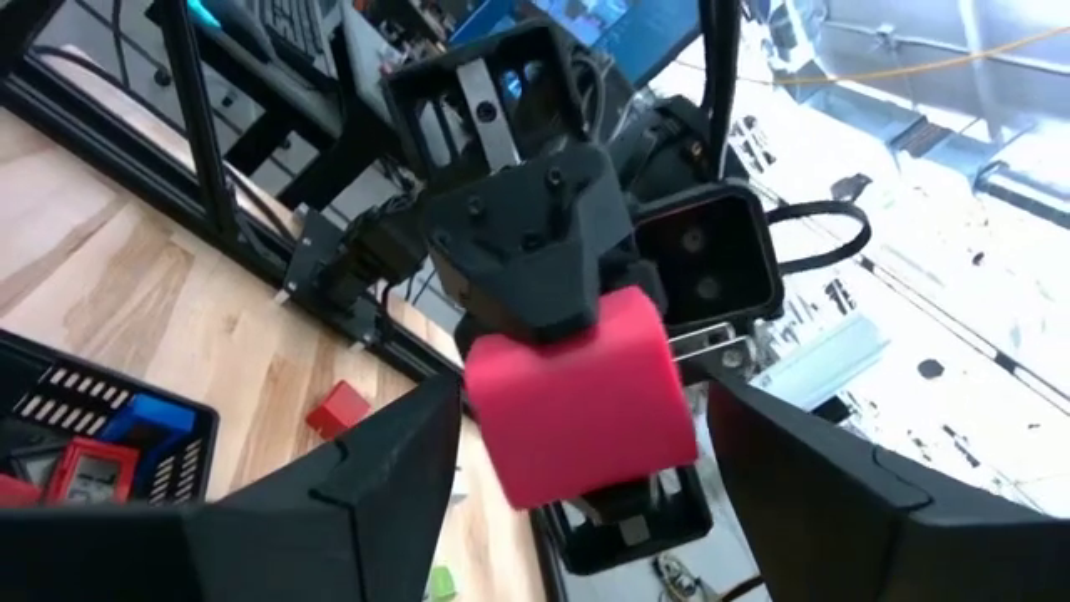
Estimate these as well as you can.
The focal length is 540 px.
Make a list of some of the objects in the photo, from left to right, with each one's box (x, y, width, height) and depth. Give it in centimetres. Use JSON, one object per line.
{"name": "black plastic basket", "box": [0, 329, 219, 176], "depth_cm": 32.3}
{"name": "red digital timer", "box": [45, 436, 94, 67], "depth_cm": 31.1}
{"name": "blue block", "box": [97, 393, 99, 87], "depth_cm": 33.0}

